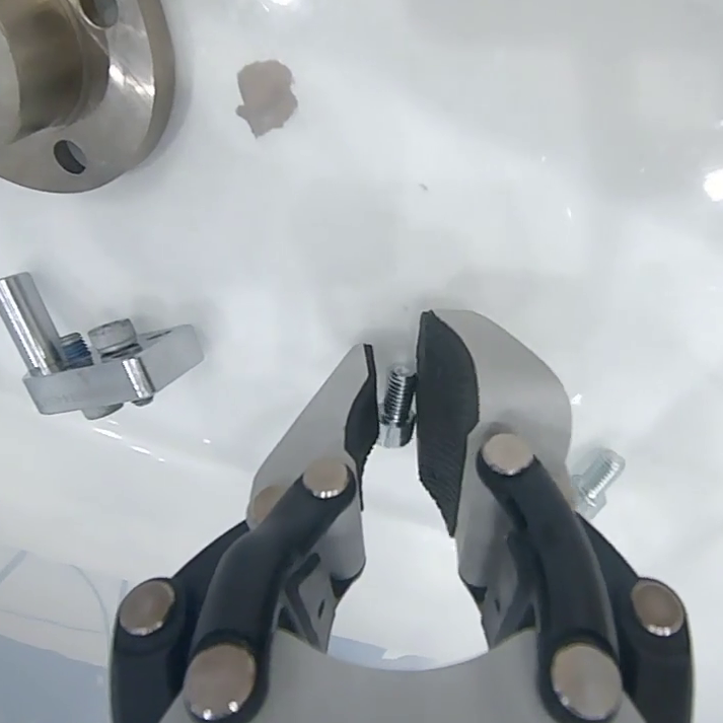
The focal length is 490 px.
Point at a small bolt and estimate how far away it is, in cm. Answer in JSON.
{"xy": [395, 413], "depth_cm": 13.6}
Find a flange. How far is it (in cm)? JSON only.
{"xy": [9, 21], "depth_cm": 7.7}
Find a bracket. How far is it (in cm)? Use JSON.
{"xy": [94, 369], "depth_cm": 12.3}
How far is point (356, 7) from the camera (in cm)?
9.0
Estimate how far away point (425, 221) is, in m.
0.112
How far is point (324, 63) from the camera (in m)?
0.095
